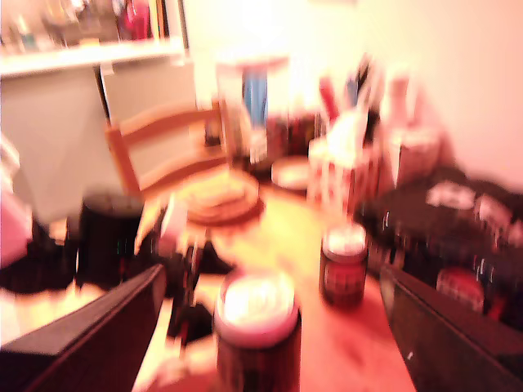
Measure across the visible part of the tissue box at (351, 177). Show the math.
Actual span: about 13.9 cm
Opposite edges: (310, 172), (378, 181)
Span in pixels = sqrt((378 - 310)^2 + (181 - 172)^2) = 69 px
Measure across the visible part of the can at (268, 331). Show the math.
Actual span: about 5.8 cm
Opposite edges: (216, 331), (300, 331)
Span in pixels = 300 - 216 = 84 px
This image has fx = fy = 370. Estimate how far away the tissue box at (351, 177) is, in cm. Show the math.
Distance = focal length * actual span / span in pixels = 370 * 13.9 / 69 = 74.5 cm
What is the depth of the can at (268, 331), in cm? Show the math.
Distance = focal length * actual span / span in pixels = 370 * 5.8 / 84 = 25.5 cm
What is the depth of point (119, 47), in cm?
166.2
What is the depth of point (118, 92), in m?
1.74
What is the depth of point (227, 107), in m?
0.91
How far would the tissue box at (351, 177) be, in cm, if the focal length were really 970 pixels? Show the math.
Distance = focal length * actual span / span in pixels = 970 * 13.9 / 69 = 195.4 cm
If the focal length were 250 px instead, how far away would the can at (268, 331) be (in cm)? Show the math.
Distance = focal length * actual span / span in pixels = 250 * 5.8 / 84 = 17.3 cm
